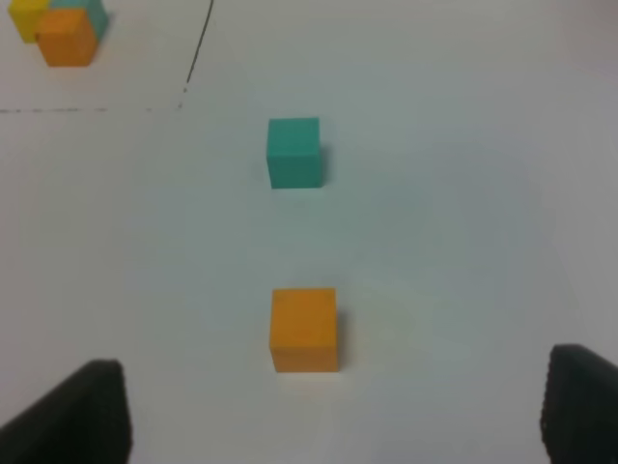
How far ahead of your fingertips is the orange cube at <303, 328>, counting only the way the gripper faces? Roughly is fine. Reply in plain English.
Counting only the direction the gripper points, the orange cube at <303, 328> is ahead of the jaw tips by 20 centimetres.
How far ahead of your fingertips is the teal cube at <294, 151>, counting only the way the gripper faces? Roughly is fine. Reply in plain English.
Counting only the direction the gripper points, the teal cube at <294, 151> is ahead of the jaw tips by 33 centimetres.
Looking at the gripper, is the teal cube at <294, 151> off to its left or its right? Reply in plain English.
With respect to the fingers, the teal cube at <294, 151> is located on the left.
